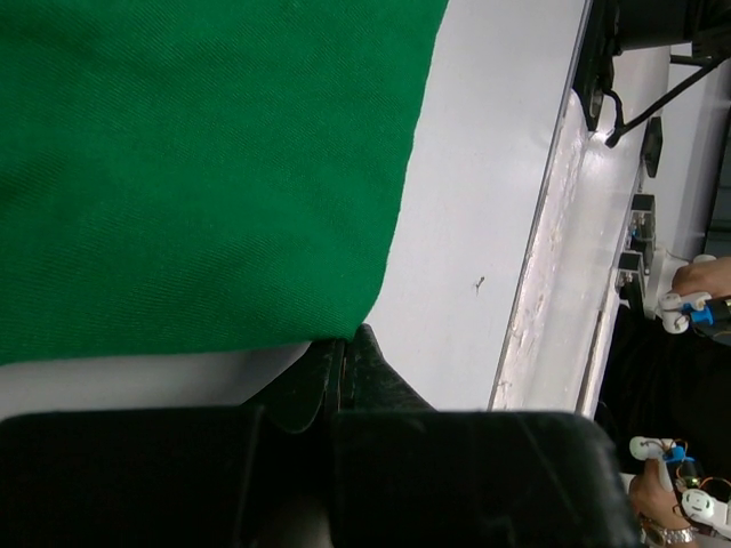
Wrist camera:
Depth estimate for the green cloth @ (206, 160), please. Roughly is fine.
approx. 10 cm
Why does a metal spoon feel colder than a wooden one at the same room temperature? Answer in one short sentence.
Metal conducts heat away from your hand faster than wood does.
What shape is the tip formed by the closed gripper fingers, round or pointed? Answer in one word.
Pointed
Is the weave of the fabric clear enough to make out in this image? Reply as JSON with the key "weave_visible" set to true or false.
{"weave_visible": true}
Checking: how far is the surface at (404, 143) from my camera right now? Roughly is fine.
approx. 16 cm
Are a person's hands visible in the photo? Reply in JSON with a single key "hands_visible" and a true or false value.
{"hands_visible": true}
